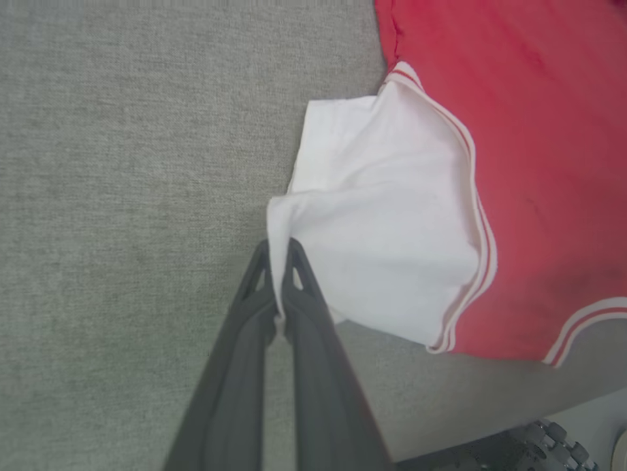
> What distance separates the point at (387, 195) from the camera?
Estimated at 16.4 centimetres.
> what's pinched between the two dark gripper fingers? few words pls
a fold of white fabric
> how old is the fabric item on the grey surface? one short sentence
Can't tell its age from a photo.
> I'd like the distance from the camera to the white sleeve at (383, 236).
Close to 16.1 centimetres.
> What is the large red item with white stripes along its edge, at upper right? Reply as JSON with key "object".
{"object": "piece of clothing"}
